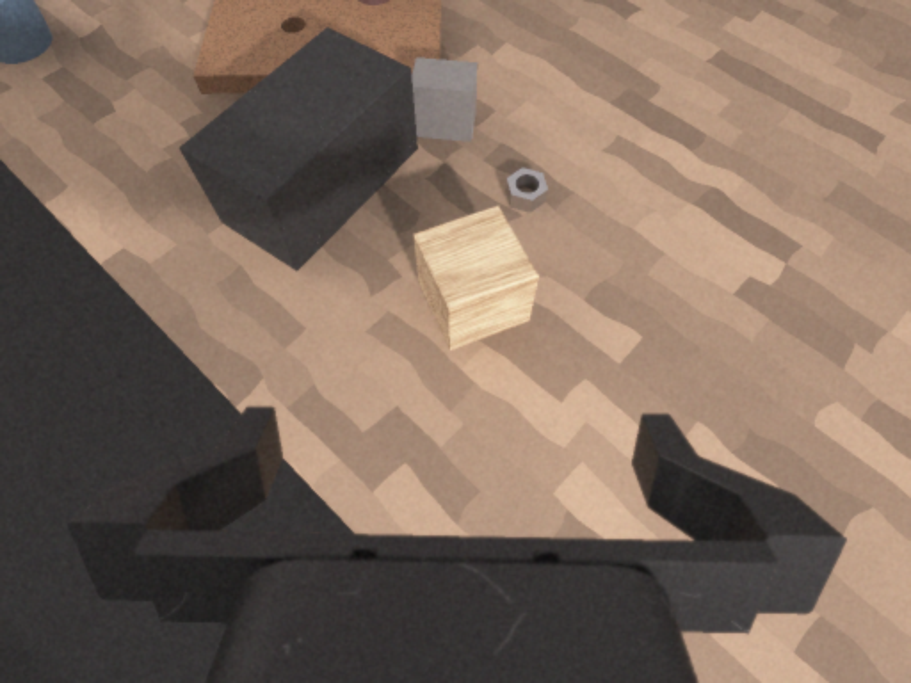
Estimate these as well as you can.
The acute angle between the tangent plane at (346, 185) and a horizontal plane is 90°.
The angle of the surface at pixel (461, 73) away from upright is 90°.
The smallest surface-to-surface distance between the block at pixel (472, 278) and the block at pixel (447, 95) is 105mm.
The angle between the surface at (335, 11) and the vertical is 90°.
